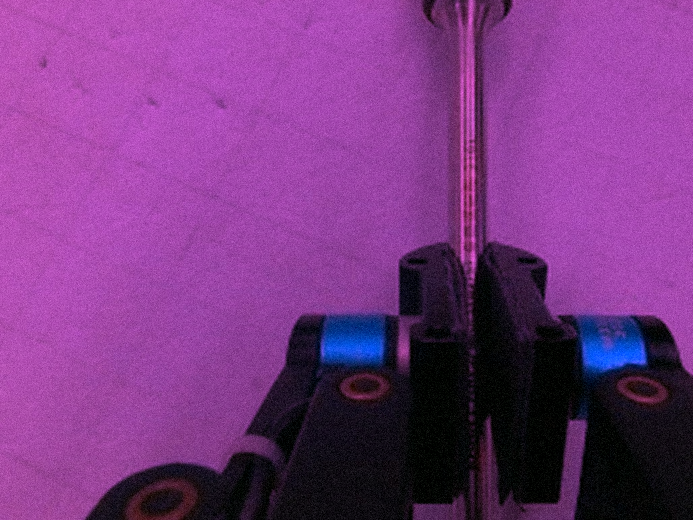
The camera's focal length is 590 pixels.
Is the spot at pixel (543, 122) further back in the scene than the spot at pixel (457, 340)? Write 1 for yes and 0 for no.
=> 1
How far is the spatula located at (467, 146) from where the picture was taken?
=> 9.2 cm or so.
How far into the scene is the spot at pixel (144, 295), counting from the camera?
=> Its depth is about 12.0 cm.
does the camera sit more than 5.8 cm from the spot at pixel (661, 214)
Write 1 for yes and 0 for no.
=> 1
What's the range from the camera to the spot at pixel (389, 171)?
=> Around 12.0 cm.
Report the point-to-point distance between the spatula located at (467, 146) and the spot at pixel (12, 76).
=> Roughly 10.2 cm in a straight line.
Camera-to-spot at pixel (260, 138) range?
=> The depth is 12.4 cm.
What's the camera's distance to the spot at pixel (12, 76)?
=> Close to 13.3 cm.
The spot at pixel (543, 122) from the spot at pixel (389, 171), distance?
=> The distance is about 3.4 cm.
